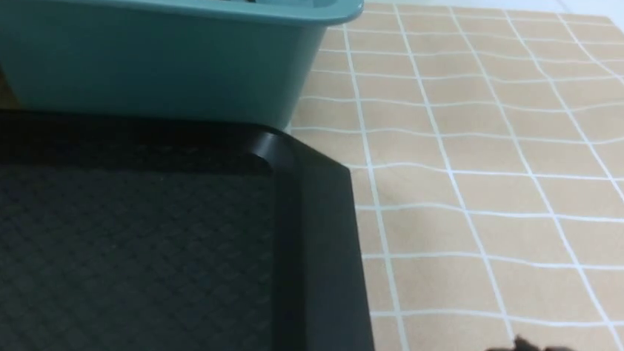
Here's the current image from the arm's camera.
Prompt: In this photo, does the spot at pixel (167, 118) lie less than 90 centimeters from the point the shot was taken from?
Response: Yep.

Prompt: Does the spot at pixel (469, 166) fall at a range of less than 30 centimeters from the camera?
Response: Nope.

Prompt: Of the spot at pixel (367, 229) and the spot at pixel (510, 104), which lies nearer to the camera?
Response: The spot at pixel (367, 229).

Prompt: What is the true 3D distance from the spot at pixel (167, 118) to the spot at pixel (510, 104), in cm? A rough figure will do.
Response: Approximately 25 centimeters.

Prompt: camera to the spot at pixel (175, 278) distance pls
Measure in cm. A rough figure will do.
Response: Approximately 32 centimeters.

